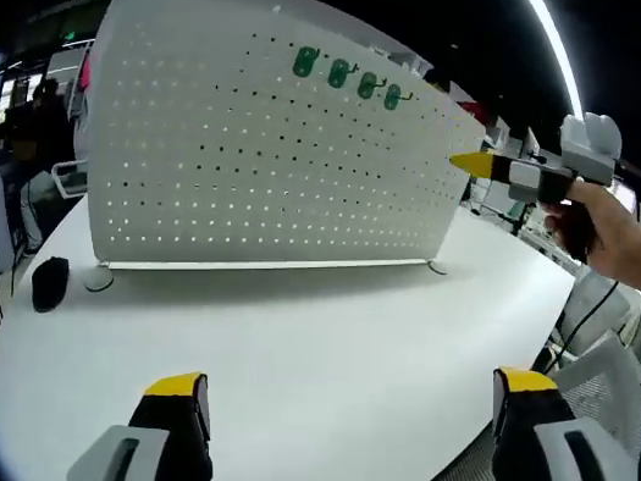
1. What is the Euclidean distance between the spot at (360, 239) and the spot at (192, 249)? I need it in m.
0.295
2. What is the Euclidean distance between the spot at (299, 276) and the spot at (172, 235)? I need it in m.
0.212
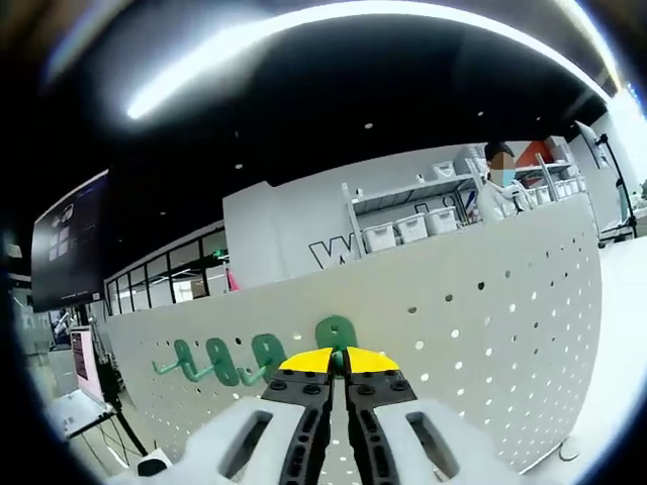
3. What is the Euclidean distance between the spot at (456, 182) and the spot at (302, 305)? I need it in m.
2.675
4. What is the Euclidean distance between the spot at (431, 158) and the spot at (358, 295)? I need it in m.
3.169
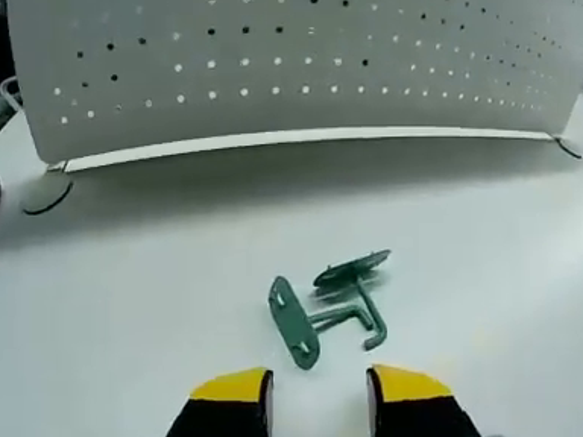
5. What is the Euclidean distance between the spot at (208, 173) and the spot at (152, 126)? I need it in m.
0.065
6. What is the Euclidean distance between the spot at (293, 234) and the spot at (107, 106)? I need it in m.
0.180
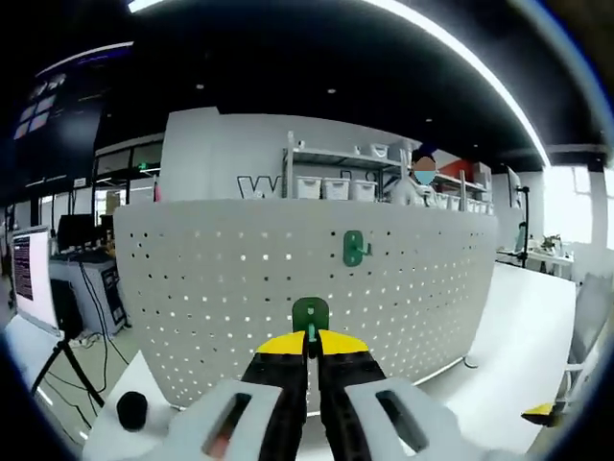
7. What is the Euclidean distance between the spot at (308, 273) and the spot at (422, 351)? I need it in m.
0.288
8. What is the Euclidean distance between the spot at (214, 291) and the spot at (406, 375)? I need it in m.
0.380
